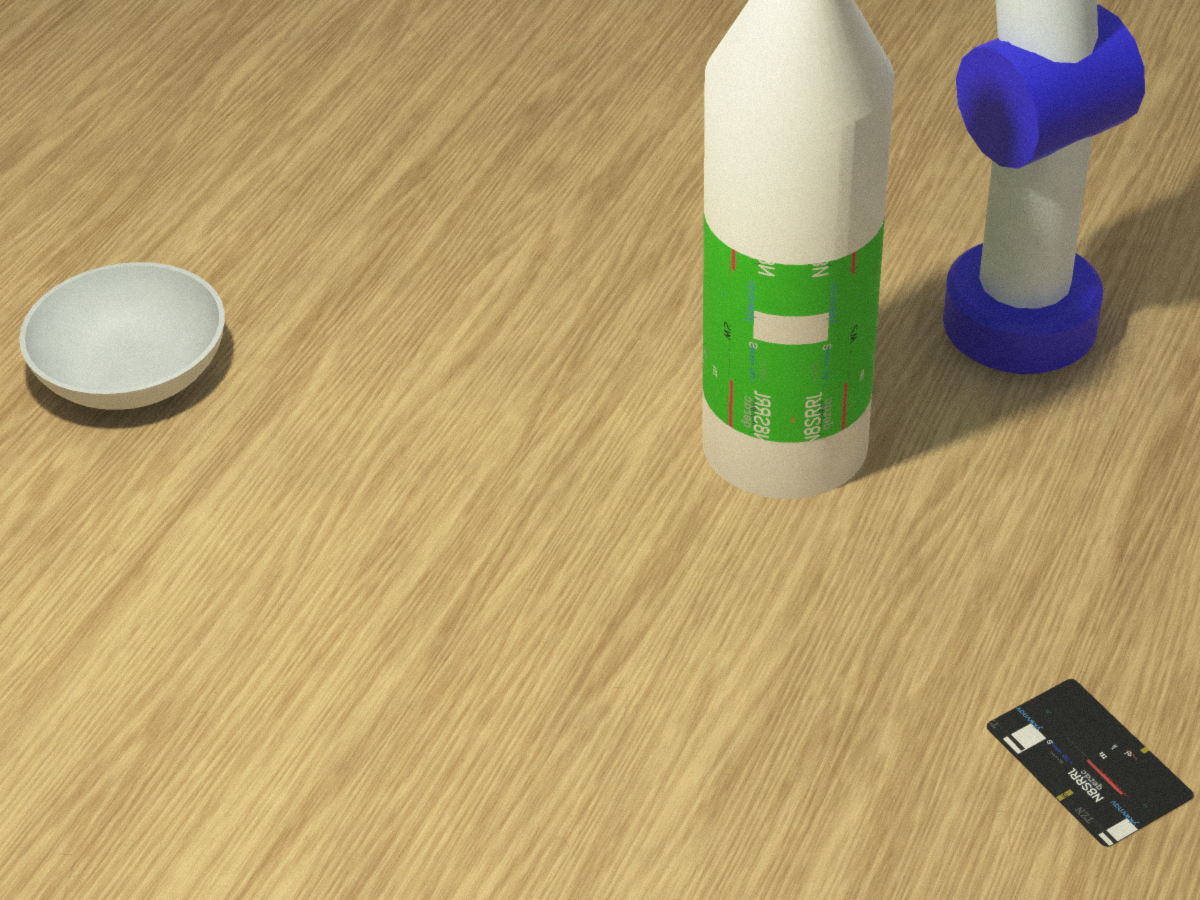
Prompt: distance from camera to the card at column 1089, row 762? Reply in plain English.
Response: 3.6 feet.

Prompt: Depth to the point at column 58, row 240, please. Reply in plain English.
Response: It's roughly 4.6 feet from the lens.

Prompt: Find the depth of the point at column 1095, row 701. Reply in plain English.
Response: About 3.7 feet from the camera.

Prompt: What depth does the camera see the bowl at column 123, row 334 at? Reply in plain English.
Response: Roughly 4.4 feet from the viewpoint.

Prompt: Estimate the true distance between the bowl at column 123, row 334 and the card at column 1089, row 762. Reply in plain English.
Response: 1.9 feet

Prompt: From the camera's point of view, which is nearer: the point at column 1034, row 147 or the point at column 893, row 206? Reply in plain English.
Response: The point at column 1034, row 147, by the look of it.

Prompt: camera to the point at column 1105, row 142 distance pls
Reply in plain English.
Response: Roughly 4.7 feet.

